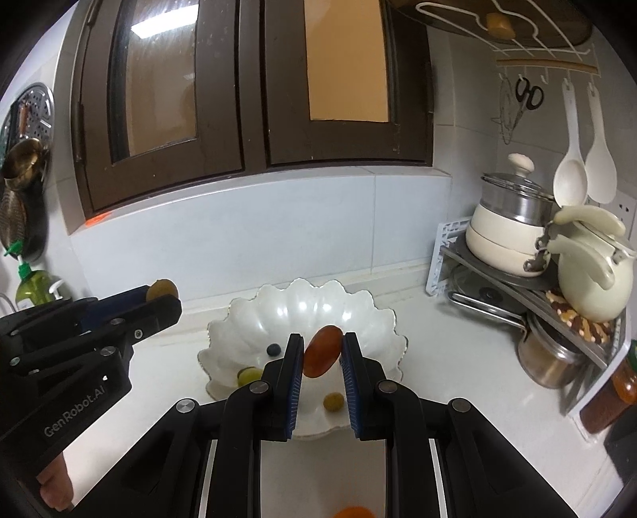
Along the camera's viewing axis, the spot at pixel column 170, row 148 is 331 millimetres out.
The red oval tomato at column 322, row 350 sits 119 millimetres from the camera.
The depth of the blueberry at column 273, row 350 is 365 millimetres.
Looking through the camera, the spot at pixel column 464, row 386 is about 297 millimetres away.
